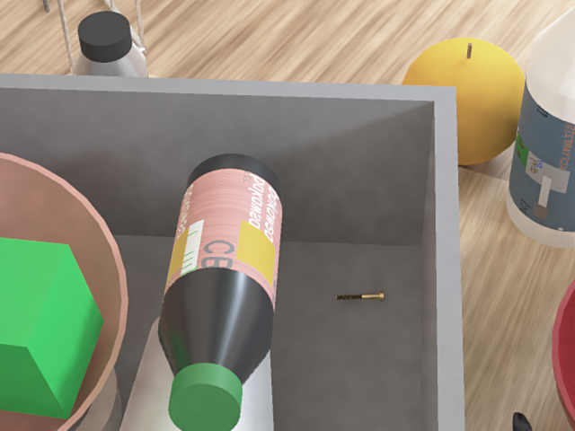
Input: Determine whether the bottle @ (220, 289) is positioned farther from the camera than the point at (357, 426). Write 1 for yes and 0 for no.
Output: 0
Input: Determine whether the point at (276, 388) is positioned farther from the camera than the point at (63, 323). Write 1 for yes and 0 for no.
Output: 1
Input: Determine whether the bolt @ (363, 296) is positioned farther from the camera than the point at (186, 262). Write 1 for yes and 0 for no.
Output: 1
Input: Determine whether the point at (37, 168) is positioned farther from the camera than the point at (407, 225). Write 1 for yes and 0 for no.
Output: 0
